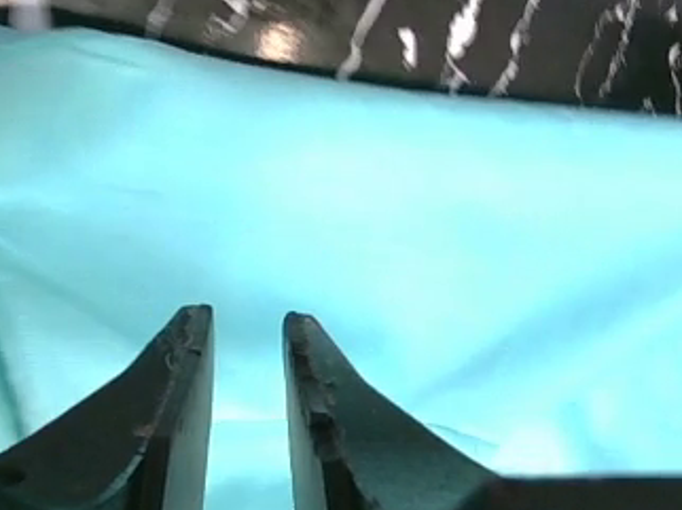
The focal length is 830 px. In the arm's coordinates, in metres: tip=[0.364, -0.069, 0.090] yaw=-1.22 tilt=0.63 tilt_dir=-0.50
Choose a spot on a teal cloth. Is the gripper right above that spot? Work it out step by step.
Teal cloth: at (589, 290)
Where the gripper would land: (112, 188)
Error right in the image ≈ 0.196 m
Error up in the image ≈ -0.085 m
Image right, in the arm's axes = (cos(yaw), sin(yaw)) = (cos(-1.22), sin(-1.22)) = (0.344, -0.939)
Image up, in the arm's axes = (-sin(yaw), cos(yaw)) = (0.939, 0.344)
Move = error right × image right + error up × image up = 0.196 × (0.344, -0.939) + (-0.085) × (0.939, 0.344) = (-0.012, -0.213) m
Target = tip + move = (0.364, -0.069) + (-0.012, -0.213) = (0.352, -0.282) m
Distance to move = √((-0.012)² + (-0.213)²) = 0.213 m
Lined up (within 0.02 m)? 0.213 ≥ 0.02, so no
